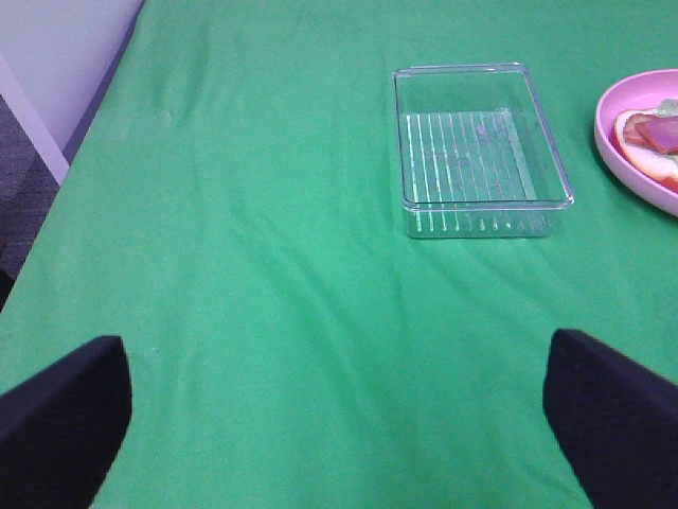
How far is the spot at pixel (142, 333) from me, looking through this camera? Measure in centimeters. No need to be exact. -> 41 cm
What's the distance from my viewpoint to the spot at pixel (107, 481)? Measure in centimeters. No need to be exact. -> 34 cm
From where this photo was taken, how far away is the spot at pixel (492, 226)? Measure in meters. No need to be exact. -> 0.45 m
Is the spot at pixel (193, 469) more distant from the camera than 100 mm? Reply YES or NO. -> YES
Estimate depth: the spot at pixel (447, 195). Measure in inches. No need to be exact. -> 19 in
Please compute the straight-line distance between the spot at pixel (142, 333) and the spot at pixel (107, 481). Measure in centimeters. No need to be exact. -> 11 cm
